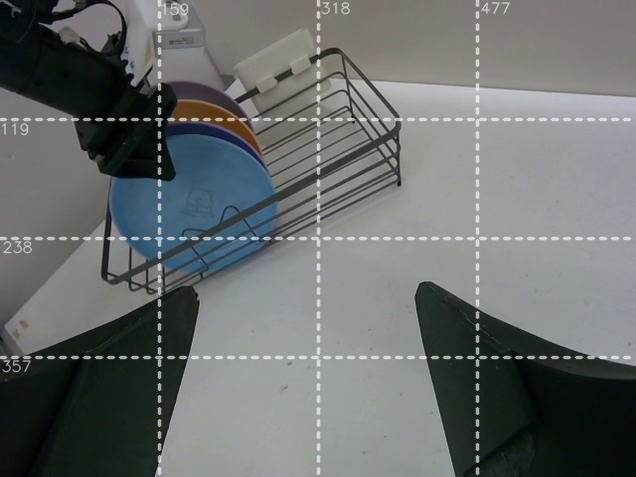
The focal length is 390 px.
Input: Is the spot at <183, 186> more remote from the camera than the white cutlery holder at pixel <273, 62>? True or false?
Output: false
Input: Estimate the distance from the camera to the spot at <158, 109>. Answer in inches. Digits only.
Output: 14.0
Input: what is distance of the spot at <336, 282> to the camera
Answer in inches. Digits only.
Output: 18.9
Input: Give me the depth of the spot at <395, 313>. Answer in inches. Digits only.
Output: 16.9
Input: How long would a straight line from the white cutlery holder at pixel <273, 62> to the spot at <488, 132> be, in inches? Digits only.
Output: 13.1
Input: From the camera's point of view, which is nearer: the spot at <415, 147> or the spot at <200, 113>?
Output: spot at <200, 113>
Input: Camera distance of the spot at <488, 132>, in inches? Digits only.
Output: 20.9
